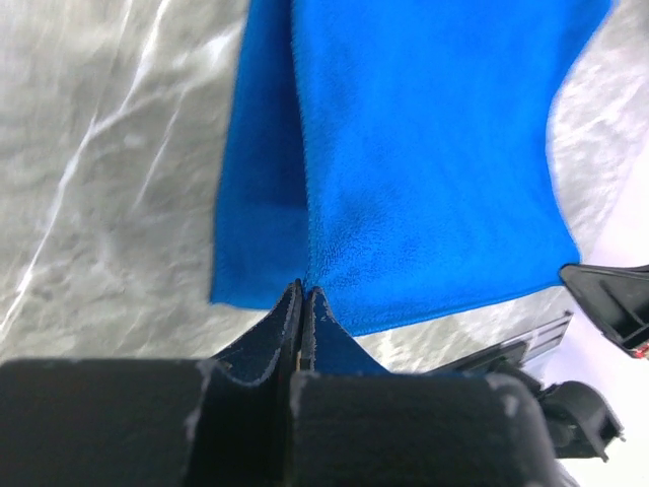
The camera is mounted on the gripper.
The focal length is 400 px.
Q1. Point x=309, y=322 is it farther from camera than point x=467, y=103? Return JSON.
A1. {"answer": false}

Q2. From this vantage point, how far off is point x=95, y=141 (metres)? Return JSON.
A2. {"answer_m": 0.164}

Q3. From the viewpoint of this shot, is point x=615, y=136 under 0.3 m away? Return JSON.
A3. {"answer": false}

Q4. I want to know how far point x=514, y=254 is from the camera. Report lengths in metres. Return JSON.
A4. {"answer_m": 0.336}

